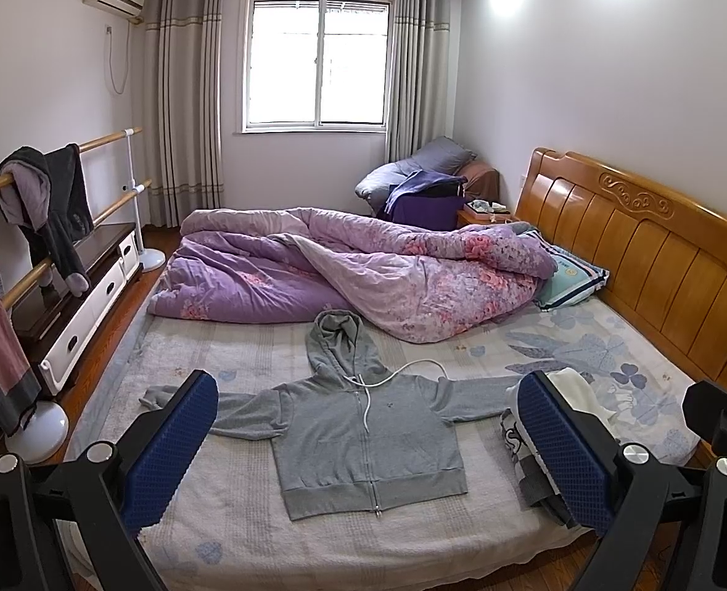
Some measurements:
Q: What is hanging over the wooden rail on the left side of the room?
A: Some dark clothing is draped over the wooden rail.
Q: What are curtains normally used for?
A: Curtains are used to block light and give privacy at a window.
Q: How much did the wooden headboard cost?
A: I can't tell its price from the photo.
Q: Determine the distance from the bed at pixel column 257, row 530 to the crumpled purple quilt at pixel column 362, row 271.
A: Around 95.7 cm.
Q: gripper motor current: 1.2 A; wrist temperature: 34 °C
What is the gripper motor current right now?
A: 1.2 A
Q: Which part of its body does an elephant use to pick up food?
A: Its trunk
